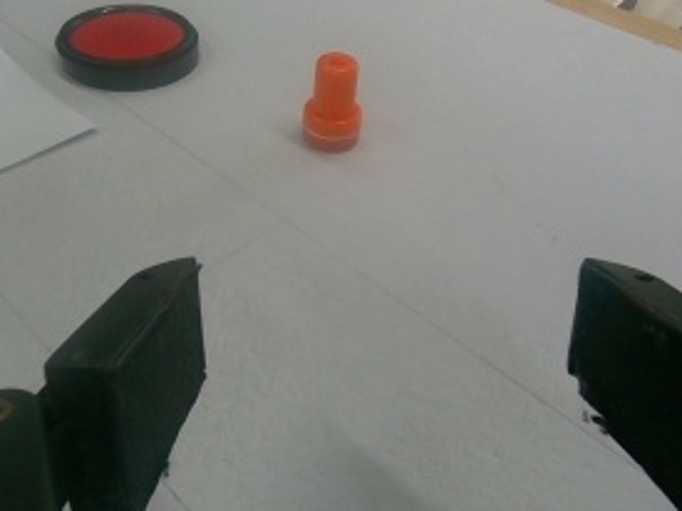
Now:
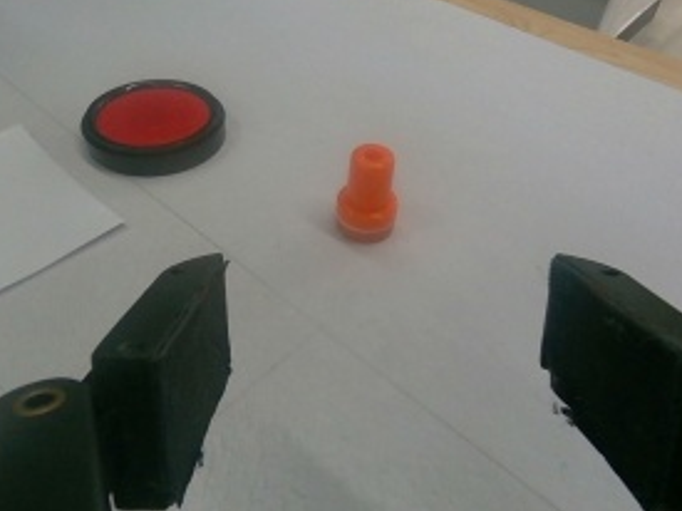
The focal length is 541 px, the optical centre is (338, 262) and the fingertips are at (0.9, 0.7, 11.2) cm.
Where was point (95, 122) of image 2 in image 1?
[70, 39]
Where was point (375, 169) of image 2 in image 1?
[339, 75]
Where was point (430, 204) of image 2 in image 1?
[397, 123]
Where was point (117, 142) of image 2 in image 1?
[92, 56]
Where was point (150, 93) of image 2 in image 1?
[125, 15]
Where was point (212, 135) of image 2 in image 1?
[185, 54]
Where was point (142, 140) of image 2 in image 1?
[116, 55]
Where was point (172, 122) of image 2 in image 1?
[146, 42]
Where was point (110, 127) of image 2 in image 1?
[84, 44]
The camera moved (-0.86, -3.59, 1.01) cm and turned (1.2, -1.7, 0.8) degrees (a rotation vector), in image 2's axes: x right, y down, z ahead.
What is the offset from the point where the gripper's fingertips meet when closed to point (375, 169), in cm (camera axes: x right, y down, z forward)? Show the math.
In image 1: (339, 75)
Lens distortion: small
Without the rotation = (339, 75) rotated by (-1.2, 1.7, -0.8) degrees = (352, 87)
Disparity in y = 87 - 169 = -82 px
Pixels from centre = 87 - 262 = -175 px
Depth = (focal length * move down - pixels from centre * move ahead) / disparity = (541 * (-3.59) - (-175) * 1.01) / (-82) = (-1942.19 - (-176.75)) / (-82) = -1765.44 / (-82) = 21.5 cm
Right of the camera = (x - centre x) * depth / focal length = (375 - 338) * 21.5 / 541 = 1.5 cm
Down from the camera = (y - centre y) * depth / focal length = (169 - 262) * 21.5 / 541 = -3.7 cm
Offset = (right, down, depth) - fingertips = (1.5, -3.7, 21.5) - (0.9, 0.7, 11.2) = (0.6, -4.4, 10.3) cm
Would the fingertips close on that exact spot? no
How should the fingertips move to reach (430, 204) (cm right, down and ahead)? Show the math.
In image 1: (397, 123)
Lens distortion: small
Without the rotation = (397, 123) rotated by (-1.2, 1.7, -0.8) degrees = (411, 134)
Disparity in y = 134 - 204 = -70 px
Pixels from centre = 134 - 262 = -128 px
Depth = (focal length * move down - pixels from centre * move ahead) / disparity = (541 * (-3.59) - (-128) * 1.01) / (-70) = (-1942.19 - (-129.28)) / (-70) = -1812.91 / (-70) = 25.9 cm
Right of the camera = (x - centre x) * depth / focal length = (430 - 338) * 25.9 / 541 = 4.4 cm
Down from the camera = (y - centre y) * depth / focal length = (204 - 262) * 25.9 / 541 = -2.8 cm
Offset = (right, down, depth) - fingertips = (4.4, -2.8, 25.9) - (0.9, 0.7, 11.2) = (3.5, -3.5, 14.7) cm
Would the fingertips close on that exact spot? no
